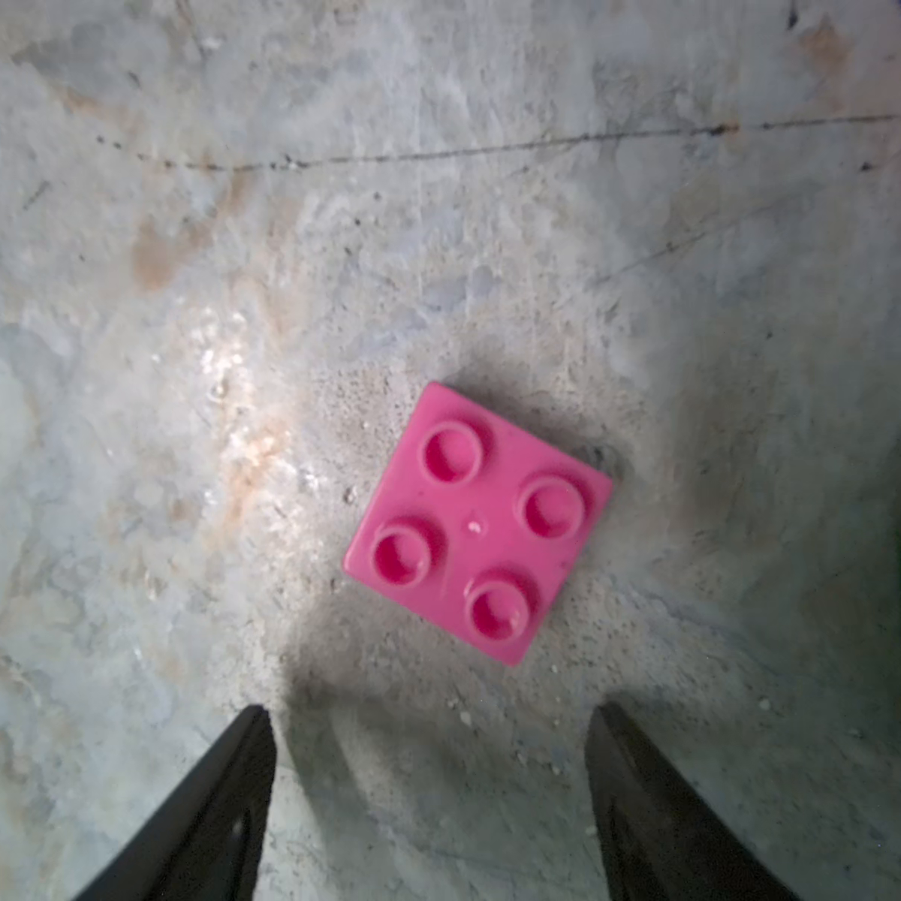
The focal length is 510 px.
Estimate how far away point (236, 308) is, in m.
0.095
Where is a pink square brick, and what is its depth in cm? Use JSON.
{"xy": [483, 511], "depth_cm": 8.3}
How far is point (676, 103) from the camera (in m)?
0.087
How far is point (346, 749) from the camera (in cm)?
10.3
